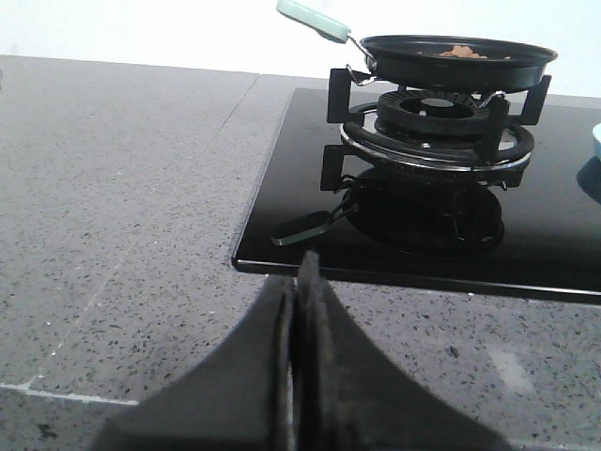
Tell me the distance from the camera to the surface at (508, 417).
About 7.0 inches.
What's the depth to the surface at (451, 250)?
About 10.9 inches.
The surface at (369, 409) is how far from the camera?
About 2.5 inches.
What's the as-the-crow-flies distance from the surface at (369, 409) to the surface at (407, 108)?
About 15.0 inches.
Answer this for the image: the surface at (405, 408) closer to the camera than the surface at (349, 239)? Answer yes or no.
Yes.
